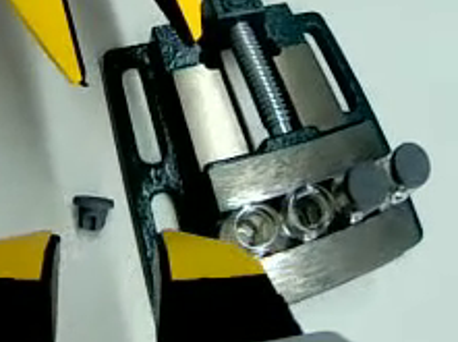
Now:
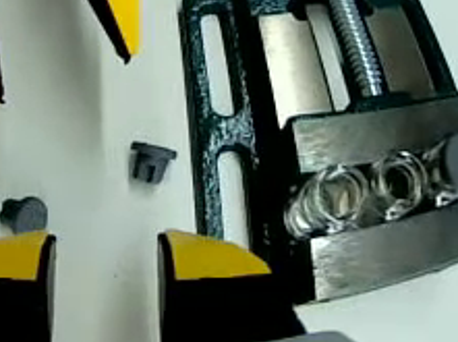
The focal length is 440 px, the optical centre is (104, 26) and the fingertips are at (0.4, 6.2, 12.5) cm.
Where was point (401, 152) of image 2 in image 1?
[307, 184]
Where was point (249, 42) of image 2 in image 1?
[167, 95]
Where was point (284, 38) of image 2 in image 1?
[198, 89]
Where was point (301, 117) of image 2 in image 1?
[216, 162]
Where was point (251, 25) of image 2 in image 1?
[167, 79]
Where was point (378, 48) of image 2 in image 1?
[287, 86]
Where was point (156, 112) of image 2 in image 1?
[92, 165]
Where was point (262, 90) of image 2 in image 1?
[182, 138]
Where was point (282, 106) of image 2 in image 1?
[201, 153]
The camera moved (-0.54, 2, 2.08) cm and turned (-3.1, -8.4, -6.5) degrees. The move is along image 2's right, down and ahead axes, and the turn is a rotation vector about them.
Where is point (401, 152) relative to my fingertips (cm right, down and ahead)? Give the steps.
Same point in image 1: (307, 184)
Lens distortion: too large to triangulate
Depth by eye ≈ 11.3 cm
Right of the camera ≈ 9.5 cm
Down from the camera ≈ 4.0 cm
Offset = (right, down, depth) − fingertips = (9.5, 4.0, 11.3) − (0.4, 6.2, 12.5) = (9.1, -2.2, -1.2) cm
Between the fingers? no
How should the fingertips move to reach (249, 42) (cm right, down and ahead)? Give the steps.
Same point in image 1: (167, 95)
Lens distortion: small
Without the rotation = (167, 95) rotated by (3.1, 8.4, 6.5) degrees = (227, 83)
Shift in y = 83 − 42 = 41 px
Pixels from centre = 83 − 26 = 57 px
Depth = (focal length × move down − pixels from centre × move ahead) ÷ shift = (440 × 2 − 57 × 2.08) ÷ 41 = (880 − 118.56) ÷ 41 = 761.44 ÷ 41 = 18.6 cm
Right of the camera ≈ 6.4 cm
Down from the camera ≈ 0.7 cm
Offset = (right, down, depth) − fingertips = (6.4, 0.7, 18.6) − (0.4, 6.2, 12.5) = (6.0, -5.5, 6.1) cm
Between the fingers? no
